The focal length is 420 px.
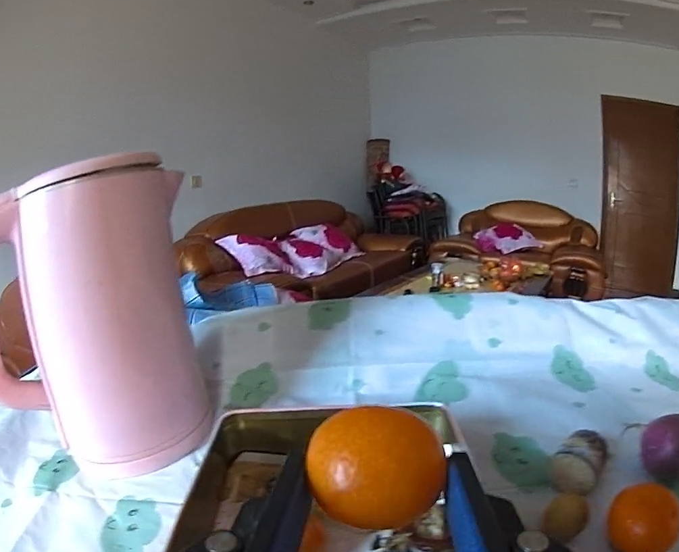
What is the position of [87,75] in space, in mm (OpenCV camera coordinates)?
(-1565, -1335, 2010)

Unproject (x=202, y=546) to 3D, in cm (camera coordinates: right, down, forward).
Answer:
(-3.0, 5.3, 6.7)

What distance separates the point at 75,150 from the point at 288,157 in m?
1.95

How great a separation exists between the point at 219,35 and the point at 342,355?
333.3cm

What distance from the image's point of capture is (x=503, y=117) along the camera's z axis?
155.39 inches

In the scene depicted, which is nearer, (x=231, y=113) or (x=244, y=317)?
(x=244, y=317)

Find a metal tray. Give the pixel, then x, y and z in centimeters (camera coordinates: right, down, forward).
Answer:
(228, 438), at (-7.7, 10.5, 25.4)

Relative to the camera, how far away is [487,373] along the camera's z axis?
1.231 feet

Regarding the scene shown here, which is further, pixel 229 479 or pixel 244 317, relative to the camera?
pixel 244 317

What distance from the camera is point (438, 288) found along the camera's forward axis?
1.97m

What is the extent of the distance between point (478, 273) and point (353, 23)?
3239 millimetres

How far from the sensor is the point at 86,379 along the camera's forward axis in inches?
9.83

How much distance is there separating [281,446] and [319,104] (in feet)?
13.54

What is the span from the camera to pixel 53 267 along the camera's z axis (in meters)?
0.23

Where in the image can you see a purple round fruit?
[669, 446]

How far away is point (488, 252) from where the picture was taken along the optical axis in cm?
332.7

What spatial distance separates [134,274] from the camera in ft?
0.87

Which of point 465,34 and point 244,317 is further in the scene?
point 465,34

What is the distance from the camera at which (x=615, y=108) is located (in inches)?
131.04

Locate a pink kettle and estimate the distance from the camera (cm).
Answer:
[113,323], 25.6 cm

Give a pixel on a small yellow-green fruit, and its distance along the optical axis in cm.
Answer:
(566, 513), 17.1 cm
